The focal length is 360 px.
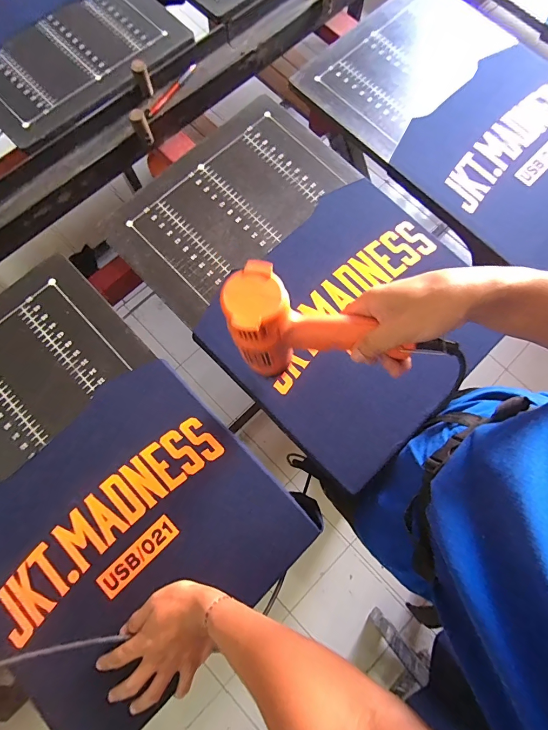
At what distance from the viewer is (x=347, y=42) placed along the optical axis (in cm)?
74.1

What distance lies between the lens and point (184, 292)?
0.584 metres

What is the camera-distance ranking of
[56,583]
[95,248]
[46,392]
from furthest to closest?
[95,248] > [46,392] > [56,583]

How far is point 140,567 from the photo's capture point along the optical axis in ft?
1.599

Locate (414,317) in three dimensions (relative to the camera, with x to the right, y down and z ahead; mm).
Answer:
(118, -40, 303)

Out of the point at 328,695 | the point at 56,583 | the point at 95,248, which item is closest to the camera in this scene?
the point at 328,695

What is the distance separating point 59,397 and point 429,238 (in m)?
0.644

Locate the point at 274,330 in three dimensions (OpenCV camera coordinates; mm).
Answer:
(1, -33, 341)

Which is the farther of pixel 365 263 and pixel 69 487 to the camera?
pixel 365 263

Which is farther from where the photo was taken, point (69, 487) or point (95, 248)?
point (95, 248)

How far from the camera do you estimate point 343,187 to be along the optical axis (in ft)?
2.067

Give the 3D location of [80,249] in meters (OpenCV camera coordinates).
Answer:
(-0.355, -0.211, 0.658)

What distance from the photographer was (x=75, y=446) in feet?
1.707

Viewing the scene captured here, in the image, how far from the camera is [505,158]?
2.188 ft

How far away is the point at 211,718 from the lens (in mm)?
1329

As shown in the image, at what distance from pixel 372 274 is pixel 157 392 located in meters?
0.391

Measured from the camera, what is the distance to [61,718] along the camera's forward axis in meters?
0.450

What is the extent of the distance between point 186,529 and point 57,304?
39.9 centimetres

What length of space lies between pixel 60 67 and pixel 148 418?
0.688 meters

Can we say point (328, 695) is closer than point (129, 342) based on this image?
Yes

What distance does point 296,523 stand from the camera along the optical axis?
1.654ft

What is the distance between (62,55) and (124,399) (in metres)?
0.670

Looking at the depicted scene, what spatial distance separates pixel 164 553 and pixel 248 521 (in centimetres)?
12.0
